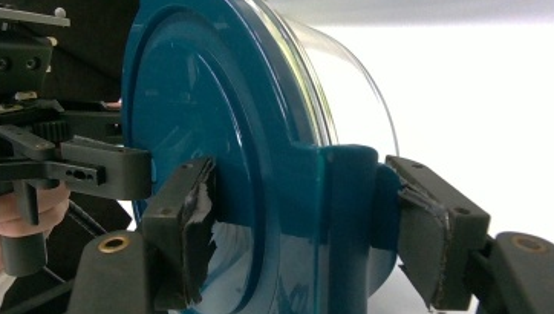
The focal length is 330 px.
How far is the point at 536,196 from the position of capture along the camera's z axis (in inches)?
6.32

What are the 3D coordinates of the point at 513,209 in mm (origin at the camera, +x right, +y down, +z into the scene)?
(116, 26, 164)

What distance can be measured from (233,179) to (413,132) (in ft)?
0.52

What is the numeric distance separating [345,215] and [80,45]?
130.6 centimetres

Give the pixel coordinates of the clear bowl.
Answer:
[345, 94]

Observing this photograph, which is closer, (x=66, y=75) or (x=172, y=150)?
(x=172, y=150)

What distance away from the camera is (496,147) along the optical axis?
0.18m

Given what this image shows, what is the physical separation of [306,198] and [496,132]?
15.9 centimetres

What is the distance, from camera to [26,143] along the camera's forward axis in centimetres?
14.7

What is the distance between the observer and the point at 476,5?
223 mm

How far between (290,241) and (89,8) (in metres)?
1.30

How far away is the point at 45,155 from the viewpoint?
0.470 ft

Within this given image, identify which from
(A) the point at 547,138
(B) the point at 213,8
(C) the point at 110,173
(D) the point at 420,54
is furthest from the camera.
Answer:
(D) the point at 420,54

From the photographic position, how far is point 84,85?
1.16 meters

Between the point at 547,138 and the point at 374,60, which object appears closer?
the point at 547,138

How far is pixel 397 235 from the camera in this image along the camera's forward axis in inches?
3.42

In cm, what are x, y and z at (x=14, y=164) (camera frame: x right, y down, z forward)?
(-11.2, 0.3, 13.8)

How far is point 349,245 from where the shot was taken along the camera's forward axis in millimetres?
76
